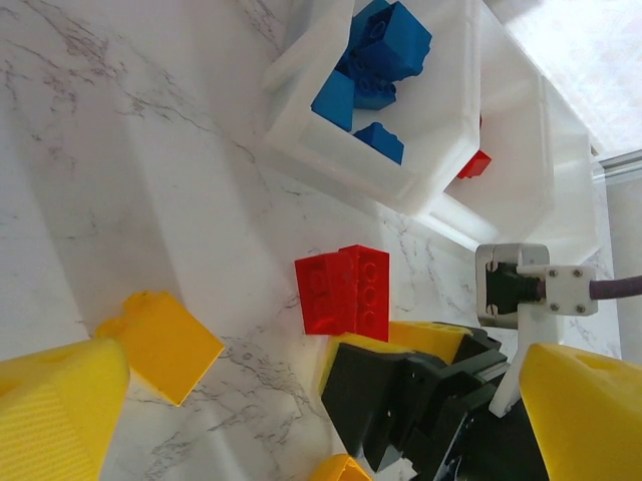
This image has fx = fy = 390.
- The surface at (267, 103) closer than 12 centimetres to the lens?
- No
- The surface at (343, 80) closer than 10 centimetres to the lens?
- No
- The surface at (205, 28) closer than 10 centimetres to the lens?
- No
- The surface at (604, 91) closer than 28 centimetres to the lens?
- No
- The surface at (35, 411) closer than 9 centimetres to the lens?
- Yes
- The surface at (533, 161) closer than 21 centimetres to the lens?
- No
